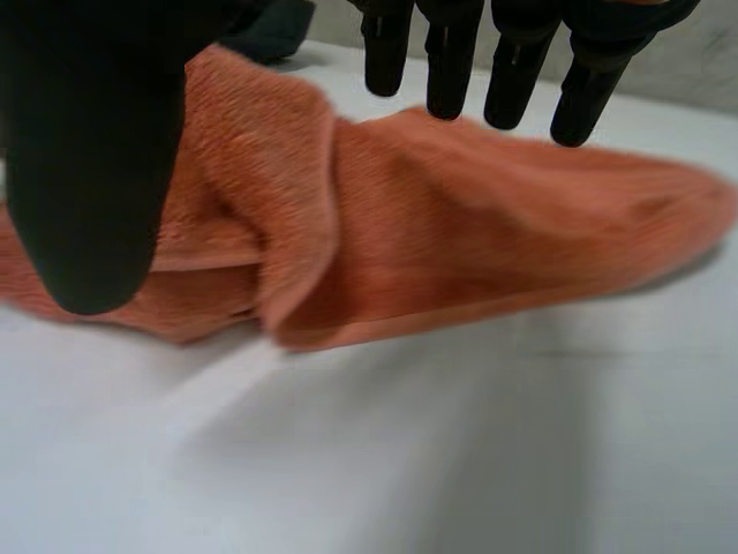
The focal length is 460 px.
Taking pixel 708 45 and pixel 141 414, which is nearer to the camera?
pixel 141 414

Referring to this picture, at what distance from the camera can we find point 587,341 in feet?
0.64

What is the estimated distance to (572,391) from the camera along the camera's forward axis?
0.17 meters

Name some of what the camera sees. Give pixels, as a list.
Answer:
- orange towel [461, 231]

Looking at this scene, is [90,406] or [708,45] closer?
[90,406]

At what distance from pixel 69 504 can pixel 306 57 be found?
683mm

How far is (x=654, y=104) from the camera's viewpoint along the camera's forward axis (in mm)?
543

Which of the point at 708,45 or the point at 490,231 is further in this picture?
the point at 708,45

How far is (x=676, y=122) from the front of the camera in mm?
476

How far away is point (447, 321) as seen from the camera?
20.7 centimetres

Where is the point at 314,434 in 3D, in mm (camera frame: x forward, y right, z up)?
(155, -17, -55)

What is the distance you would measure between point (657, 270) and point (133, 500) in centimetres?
25.1

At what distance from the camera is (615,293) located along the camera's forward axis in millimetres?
222

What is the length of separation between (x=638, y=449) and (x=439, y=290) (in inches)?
3.96

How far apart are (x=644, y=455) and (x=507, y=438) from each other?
45 millimetres

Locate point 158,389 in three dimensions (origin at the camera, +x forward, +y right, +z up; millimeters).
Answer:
(169, -77, -44)

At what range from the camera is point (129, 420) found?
159 mm

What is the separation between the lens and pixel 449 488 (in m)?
0.14
